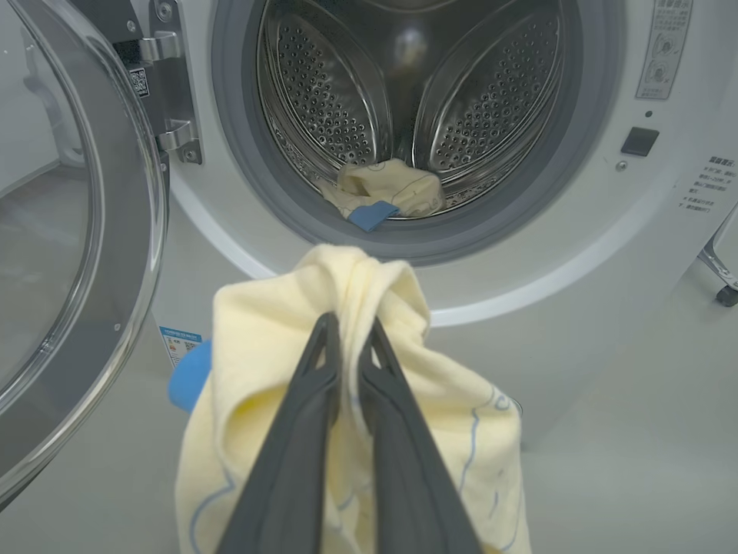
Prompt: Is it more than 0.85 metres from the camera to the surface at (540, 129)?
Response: No

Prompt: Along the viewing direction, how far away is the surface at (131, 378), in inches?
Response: Approximately 23.2 inches

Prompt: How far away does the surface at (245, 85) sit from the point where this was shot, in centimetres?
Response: Approximately 32.3 centimetres

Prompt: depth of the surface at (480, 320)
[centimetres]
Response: Approximately 43.4 centimetres

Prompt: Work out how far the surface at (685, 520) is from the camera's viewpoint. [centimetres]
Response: Approximately 55.8 centimetres

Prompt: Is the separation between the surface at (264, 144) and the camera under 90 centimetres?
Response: Yes

